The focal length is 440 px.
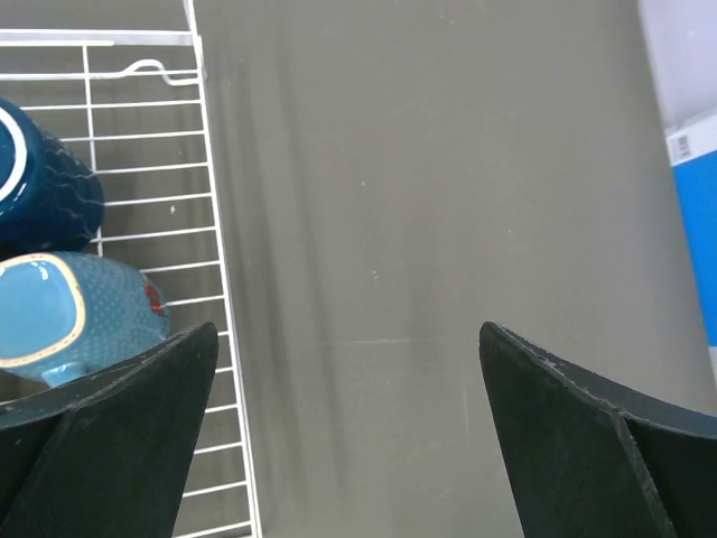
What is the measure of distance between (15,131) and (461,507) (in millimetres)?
411

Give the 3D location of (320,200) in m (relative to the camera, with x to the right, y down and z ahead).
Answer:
(-0.034, -0.066, 0.397)

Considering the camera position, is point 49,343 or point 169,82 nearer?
point 49,343

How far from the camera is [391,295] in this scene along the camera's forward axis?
393 mm

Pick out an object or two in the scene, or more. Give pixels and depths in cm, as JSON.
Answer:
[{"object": "dark blue cup", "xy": [39, 185], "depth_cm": 24.0}, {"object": "rack wall", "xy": [219, 230], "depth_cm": 32.4}]

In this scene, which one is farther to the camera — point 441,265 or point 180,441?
point 441,265

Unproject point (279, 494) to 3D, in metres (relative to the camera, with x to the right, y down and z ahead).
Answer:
(-0.062, 0.176, 0.345)

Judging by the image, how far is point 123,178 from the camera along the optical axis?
0.37m

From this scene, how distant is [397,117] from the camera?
428mm

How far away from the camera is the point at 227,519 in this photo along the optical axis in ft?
1.10

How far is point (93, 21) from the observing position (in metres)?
0.39

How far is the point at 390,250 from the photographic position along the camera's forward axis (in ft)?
1.31

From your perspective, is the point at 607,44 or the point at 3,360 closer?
the point at 3,360

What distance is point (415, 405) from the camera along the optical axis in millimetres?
379

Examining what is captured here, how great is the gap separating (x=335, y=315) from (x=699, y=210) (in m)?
0.40

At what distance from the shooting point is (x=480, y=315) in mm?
406

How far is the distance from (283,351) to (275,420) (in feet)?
0.18

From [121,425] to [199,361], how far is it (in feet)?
0.14
